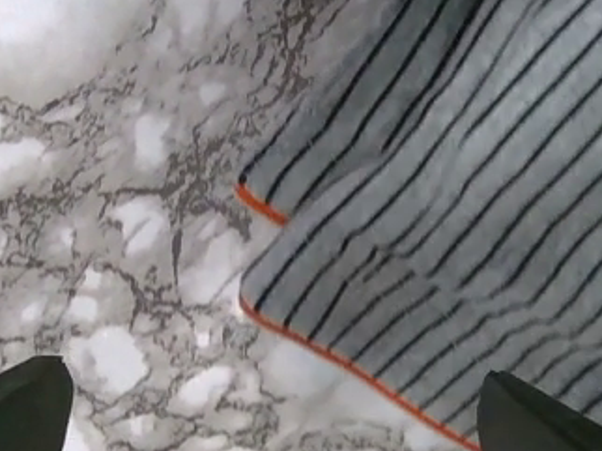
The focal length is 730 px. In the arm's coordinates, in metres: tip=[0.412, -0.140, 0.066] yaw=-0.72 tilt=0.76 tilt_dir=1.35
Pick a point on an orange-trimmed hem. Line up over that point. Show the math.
Orange-trimmed hem: pixel (335, 358)
Where the gripper would land: (335, 336)
Offset right in the picture ≈ -0.001 m
Offset up in the picture ≈ -0.006 m
Picture right, in the arm's axes = (cos(yaw), sin(yaw)) = (cos(-0.72), sin(-0.72)) = (0.752, -0.659)
Picture up, in the arm's axes = (-sin(yaw), cos(yaw)) = (0.659, 0.752)
Move = offset right * picture right + offset up * picture up = -0.001 * (0.752, -0.659) + (-0.006) * (0.659, 0.752) = (-0.005, -0.004) m
Goal = tip + move = (0.412, -0.140) + (-0.005, -0.004) = (0.407, -0.144) m
Distance to move = sqrt((-0.005)^2 + (-0.004)^2) = 0.006 m
Lined up to begin with (within 0.02 m)? 0.006 < 0.02, so yes
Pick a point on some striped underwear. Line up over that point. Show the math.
Striped underwear: pixel (589, 171)
Where the gripper would land: (335, 336)
Offset right in the picture ≈ 0.057 m
Offset up in the picture ≈ 0.044 m
Picture right, in the arm's axes = (cos(yaw), sin(yaw)) = (cos(-0.72), sin(-0.72)) = (0.752, -0.659)
Picture up, in the arm's axes = (-sin(yaw), cos(yaw)) = (0.659, 0.752)
Move = offset right * picture right + offset up * picture up = 0.057 * (0.752, -0.659) + 0.044 * (0.659, 0.752) = (0.072, -0.004) m
Goal = tip + move = (0.412, -0.140) + (0.072, -0.004) = (0.484, -0.144) m
Distance to move = sqrt(0.072^2 + (-0.004)^2) = 0.072 m
Lined up to begin with (within 0.02 m)? 0.072 >= 0.02, so no
